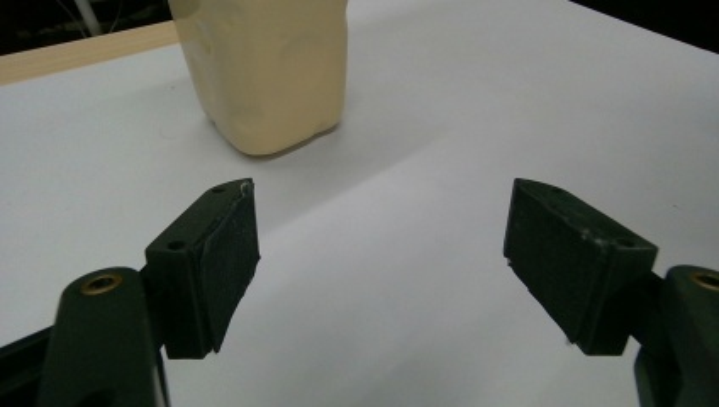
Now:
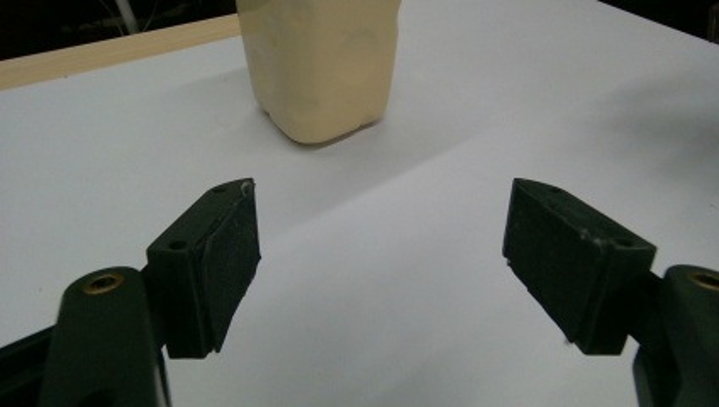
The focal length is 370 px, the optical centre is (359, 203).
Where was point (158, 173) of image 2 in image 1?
[92, 194]
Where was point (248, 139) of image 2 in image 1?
[194, 153]
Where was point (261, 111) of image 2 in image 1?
[209, 121]
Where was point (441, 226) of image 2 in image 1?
[399, 240]
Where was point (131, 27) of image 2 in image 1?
[94, 31]
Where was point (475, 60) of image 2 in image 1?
[438, 60]
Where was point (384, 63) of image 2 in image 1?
[334, 68]
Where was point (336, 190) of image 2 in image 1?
[287, 205]
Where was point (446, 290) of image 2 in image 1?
[403, 311]
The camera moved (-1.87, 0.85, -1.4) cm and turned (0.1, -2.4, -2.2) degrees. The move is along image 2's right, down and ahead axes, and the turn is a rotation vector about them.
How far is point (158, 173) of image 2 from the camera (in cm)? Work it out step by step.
Match in image 1: (92, 194)
Lens distortion: small
Corrected for the turn = (92, 194) rotated by (-0.1, 2.4, 2.2) degrees = (115, 185)
Parallax in x = 115 - 158 = -43 px
Pixels from centre = 115 - 359 = -244 px
Depth = (focal length * move right - pixels from centre * move ahead) / parallax = (370 * (-1.87) - (-244) * (-1.4)) / (-43) = (-691.9 - 341.6) / (-43) = -1033.5 / (-43) = 24.0 cm
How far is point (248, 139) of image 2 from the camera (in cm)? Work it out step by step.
Match in image 1: (194, 153)
Lens distortion: small
Corrected for the turn = (194, 153) rotated by (-0.1, 2.4, 2.2) degrees = (214, 149)
Parallax in x = 214 - 248 = -34 px
Pixels from centre = 214 - 359 = -145 px
Depth = (focal length * move right - pixels from centre * move ahead) / parallax = (370 * (-1.87) - (-145) * (-1.4)) / (-34) = (-691.9 - 203) / (-34) = -894.9 / (-34) = 26.3 cm
